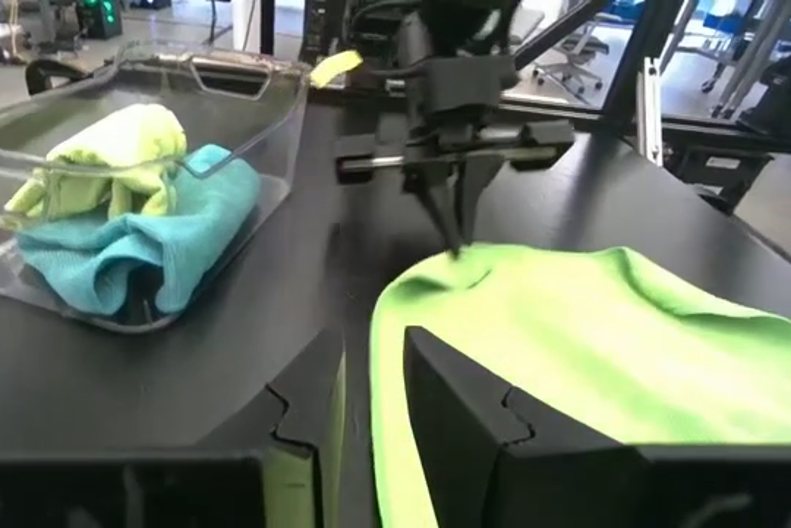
**how much sideways and how much vertical for the gripper to target the pale yellow-green towel near (117, 147)
(A) 0.153 meters right, 0.024 meters up
(B) 0.153 meters left, 0.024 meters down
(C) 0.153 meters right, 0.024 meters down
(D) 0.153 meters left, 0.024 meters up**
D

**Would the hand remain short of the turquoise towel near (176, 220) following a 0.1 meters forward move along its axis?
(A) Yes
(B) No**
A

**Sideways, where's the turquoise towel near (176, 220) compared to the fingertips?
(A) 0.108 meters right
(B) 0.108 meters left**
B

**Determine the left-right offset of the bin near (232, 101) from the fingertips.
(A) 0.104 meters left
(B) 0.104 meters right**
A

**Distance from the jaw tips to the bin near (232, 101) along the approach axis?
(A) 0.707 meters
(B) 1.357 meters
(C) 0.369 meters
(D) 2.604 meters**
C

**How far is it, along the gripper's heading, from the fingertips to the pale yellow-green towel near (117, 147)?
(A) 0.970 meters
(B) 0.467 meters
(C) 0.224 meters**
C

**From the camera's perspective on the wrist, up or down to point at the bin near (232, 101)?
(A) up
(B) down**
A

